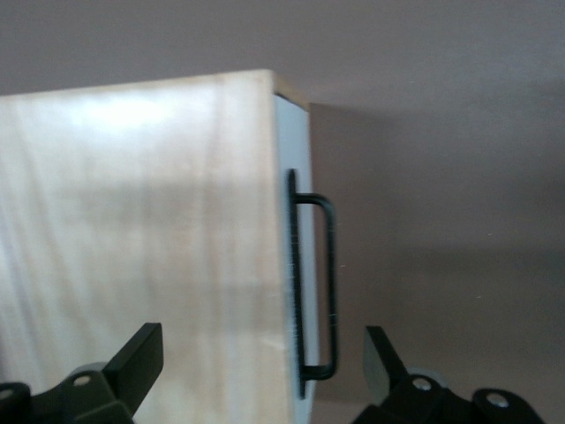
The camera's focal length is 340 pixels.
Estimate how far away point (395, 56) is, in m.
0.382
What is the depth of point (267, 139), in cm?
21.9
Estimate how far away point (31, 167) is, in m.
0.252
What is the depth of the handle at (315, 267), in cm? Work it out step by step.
True size: about 16.6 cm
Edges: (311, 193), (321, 378)
Apparent size = sqrt((321 - 311)^2 + (378 - 193)^2) = 185 px
Distance from the camera = focal length * true size / apparent size = 340 * 16.6 / 185 = 30.5 cm
